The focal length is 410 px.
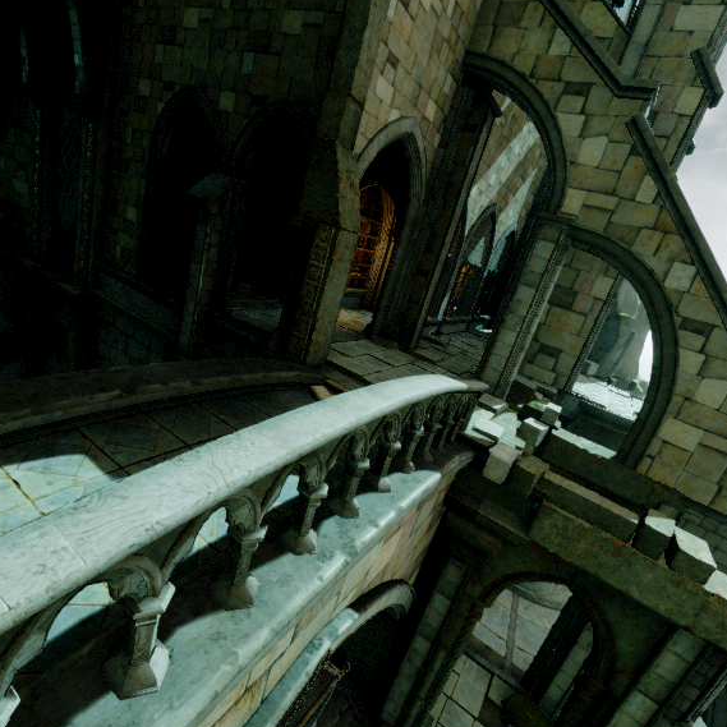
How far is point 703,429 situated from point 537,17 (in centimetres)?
1011

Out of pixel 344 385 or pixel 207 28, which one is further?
pixel 207 28

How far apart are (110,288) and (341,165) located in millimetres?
8869

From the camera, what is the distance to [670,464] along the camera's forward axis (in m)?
9.20

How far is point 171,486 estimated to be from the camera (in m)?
2.01

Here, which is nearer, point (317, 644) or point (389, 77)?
point (317, 644)

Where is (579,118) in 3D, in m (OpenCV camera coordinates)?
(4.94, -5.59, 9.42)

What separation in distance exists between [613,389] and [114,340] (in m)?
19.4

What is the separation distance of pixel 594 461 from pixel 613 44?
40.5ft

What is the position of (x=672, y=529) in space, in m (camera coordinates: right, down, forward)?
(4.79, 2.57, 6.21)

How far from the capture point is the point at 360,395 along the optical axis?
3598mm

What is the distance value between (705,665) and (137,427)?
8.78 meters

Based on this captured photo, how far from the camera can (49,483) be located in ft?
12.5

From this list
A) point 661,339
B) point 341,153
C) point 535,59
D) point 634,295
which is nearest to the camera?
point 341,153

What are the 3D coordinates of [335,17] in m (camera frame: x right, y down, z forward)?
(-0.53, -6.58, 7.95)

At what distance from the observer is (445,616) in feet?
26.6

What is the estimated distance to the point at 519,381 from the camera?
13398 mm

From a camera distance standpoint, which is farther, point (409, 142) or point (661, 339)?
point (409, 142)

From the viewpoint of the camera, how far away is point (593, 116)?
928 cm

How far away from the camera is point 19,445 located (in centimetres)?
416

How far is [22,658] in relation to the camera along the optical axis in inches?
65.1

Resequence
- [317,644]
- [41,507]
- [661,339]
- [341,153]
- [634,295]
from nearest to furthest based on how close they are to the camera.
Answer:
[41,507]
[317,644]
[341,153]
[661,339]
[634,295]

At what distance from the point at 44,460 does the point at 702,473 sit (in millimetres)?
11810
